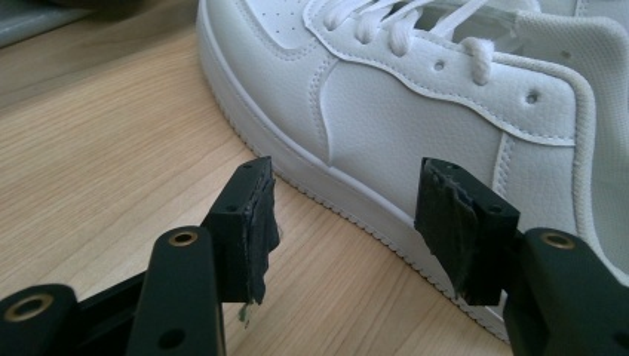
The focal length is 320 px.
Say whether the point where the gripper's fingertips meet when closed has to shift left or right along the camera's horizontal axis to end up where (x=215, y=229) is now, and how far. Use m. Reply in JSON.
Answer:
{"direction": "left", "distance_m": 0.033}

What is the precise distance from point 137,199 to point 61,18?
0.120 meters

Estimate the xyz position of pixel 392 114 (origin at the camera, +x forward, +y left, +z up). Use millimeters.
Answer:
(128, -31, 25)

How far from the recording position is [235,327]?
136 millimetres

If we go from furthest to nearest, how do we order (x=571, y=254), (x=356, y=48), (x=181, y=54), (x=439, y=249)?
(x=181, y=54) → (x=356, y=48) → (x=439, y=249) → (x=571, y=254)

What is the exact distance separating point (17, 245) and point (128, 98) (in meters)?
0.085

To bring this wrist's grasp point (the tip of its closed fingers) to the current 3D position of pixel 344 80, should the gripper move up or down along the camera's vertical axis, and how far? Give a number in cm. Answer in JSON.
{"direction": "up", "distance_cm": 4.2}

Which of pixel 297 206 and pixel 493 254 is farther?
pixel 297 206

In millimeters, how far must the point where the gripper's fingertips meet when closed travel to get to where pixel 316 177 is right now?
47

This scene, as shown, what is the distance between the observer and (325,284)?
6.04 inches

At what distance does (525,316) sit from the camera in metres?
0.068

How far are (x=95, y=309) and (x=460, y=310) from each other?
0.160 meters

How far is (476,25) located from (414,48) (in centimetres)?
3.4

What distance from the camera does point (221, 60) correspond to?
0.162 meters

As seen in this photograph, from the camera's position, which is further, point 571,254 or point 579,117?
point 579,117

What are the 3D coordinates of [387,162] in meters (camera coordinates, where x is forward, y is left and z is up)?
(0.134, -0.030, 0.007)

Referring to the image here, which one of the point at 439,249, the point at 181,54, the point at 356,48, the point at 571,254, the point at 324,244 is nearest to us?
the point at 571,254

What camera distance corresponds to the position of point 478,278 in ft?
0.251

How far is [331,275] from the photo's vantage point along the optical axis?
156 millimetres

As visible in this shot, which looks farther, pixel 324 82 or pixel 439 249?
pixel 324 82

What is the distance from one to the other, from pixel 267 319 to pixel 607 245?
0.548 feet

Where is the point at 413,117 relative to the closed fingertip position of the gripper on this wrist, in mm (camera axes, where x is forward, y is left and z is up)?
(11, -28, 25)

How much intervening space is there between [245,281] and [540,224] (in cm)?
9.8

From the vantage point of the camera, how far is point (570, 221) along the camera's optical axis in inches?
4.11

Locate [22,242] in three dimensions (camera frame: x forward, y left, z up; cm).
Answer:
(13.1, 12.0, -2.6)

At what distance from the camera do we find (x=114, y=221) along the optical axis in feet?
0.471

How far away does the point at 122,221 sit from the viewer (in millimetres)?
144
